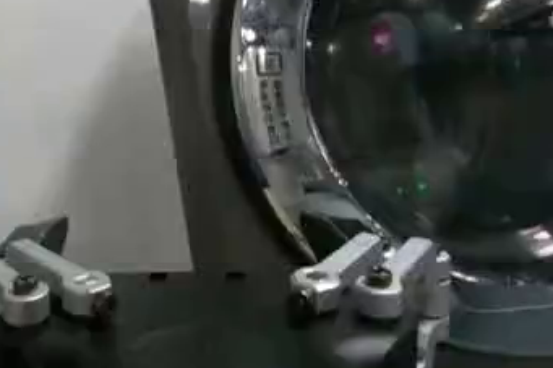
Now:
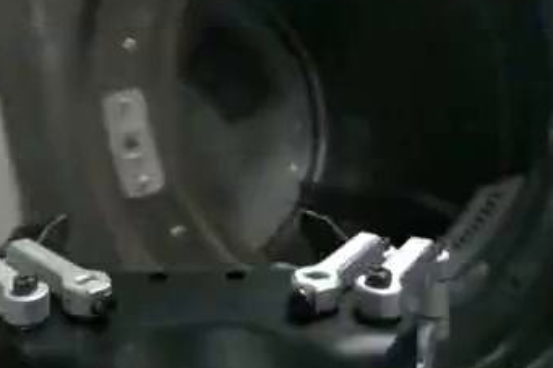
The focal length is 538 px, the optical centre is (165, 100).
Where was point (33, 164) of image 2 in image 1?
[179, 115]
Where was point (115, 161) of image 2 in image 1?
[236, 118]
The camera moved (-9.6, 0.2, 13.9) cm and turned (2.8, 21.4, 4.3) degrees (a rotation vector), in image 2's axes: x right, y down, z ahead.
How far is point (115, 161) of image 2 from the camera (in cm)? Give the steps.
In image 1: (236, 118)
Lens distortion: small
Without the rotation = (236, 118) rotated by (-2.8, -21.4, -4.3) degrees = (34, 148)
Parallax in x = 34 - 115 = -81 px
Pixels from centre = 34 - 165 = -131 px
Depth = (focal length * move right - pixels from centre * move ahead) / parallax = (538 * (-9.6) - (-131) * 13.9) / (-81) = (-5164.8 - (-1820.9)) / (-81) = -3343.9 / (-81) = 41.3 cm
